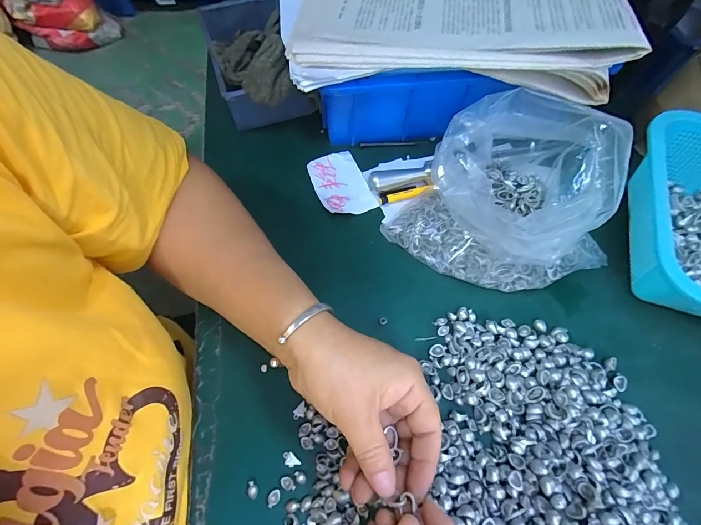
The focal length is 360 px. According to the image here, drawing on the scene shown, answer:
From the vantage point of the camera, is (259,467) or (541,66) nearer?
(259,467)

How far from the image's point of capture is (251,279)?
24.7cm

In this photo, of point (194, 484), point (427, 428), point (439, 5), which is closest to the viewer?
point (427, 428)

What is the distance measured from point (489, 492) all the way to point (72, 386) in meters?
0.265

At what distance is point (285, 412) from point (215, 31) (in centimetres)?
42.6

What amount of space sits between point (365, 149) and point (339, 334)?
0.233 metres

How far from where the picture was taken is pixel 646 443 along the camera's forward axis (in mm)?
271

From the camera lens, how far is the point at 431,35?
0.299 meters

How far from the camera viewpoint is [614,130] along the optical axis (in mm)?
265

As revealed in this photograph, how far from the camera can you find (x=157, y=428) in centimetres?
20.5

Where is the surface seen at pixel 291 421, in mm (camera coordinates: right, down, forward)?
(-45, 122, 273)

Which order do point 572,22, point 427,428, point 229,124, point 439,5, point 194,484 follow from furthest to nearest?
1. point 229,124
2. point 439,5
3. point 572,22
4. point 194,484
5. point 427,428

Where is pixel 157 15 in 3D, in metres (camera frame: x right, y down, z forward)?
(-0.976, -1.254, 1.800)

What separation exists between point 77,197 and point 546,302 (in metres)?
0.354

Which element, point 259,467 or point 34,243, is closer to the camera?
point 34,243

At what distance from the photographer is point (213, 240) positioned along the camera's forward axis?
0.840ft

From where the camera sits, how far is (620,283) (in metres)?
0.333

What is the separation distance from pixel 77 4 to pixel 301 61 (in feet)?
6.898

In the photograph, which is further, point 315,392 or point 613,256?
point 613,256

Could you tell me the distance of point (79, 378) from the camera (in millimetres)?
166

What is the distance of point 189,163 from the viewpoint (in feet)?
0.923

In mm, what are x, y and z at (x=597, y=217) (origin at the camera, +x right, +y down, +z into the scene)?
(172, -32, 248)

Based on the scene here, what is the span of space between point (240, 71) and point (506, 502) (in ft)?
1.420
